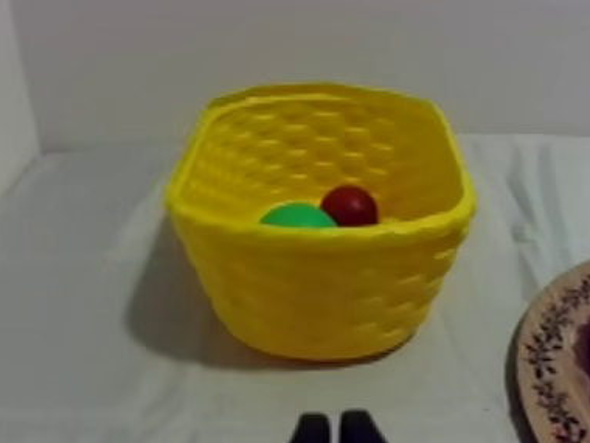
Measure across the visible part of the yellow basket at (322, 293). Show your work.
Actual size: about 16.3 cm
Edge pixels: (174, 222), (468, 222)
Size in pixels = 468 - 174 = 294 px
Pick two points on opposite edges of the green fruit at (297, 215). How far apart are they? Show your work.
Actual size: about 4.6 cm
Edge pixels: (264, 215), (328, 215)
Size in pixels = 328 - 264 = 64 px
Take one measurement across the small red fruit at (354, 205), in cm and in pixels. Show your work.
Actual size: about 4.2 cm
Edge pixels: (322, 205), (376, 205)
Size in pixels = 376 - 322 = 54 px
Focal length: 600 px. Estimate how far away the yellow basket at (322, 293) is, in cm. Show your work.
Depth = focal length * actual size / size in pixels = 600 * 16.3 / 294 = 33.3 cm
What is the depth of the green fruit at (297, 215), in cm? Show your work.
Depth = focal length * actual size / size in pixels = 600 * 4.6 / 64 = 43.1 cm
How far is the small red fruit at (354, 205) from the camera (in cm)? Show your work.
Depth = focal length * actual size / size in pixels = 600 * 4.2 / 54 = 46.7 cm
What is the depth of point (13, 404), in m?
0.364
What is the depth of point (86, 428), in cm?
34.7
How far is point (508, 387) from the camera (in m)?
0.357
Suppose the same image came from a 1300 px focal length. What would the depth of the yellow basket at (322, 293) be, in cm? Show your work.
Depth = focal length * actual size / size in pixels = 1300 * 16.3 / 294 = 72.1 cm
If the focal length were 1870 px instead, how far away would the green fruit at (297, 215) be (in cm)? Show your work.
Depth = focal length * actual size / size in pixels = 1870 * 4.6 / 64 = 134.4 cm
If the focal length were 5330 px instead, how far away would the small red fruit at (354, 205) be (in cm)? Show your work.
Depth = focal length * actual size / size in pixels = 5330 * 4.2 / 54 = 414.6 cm
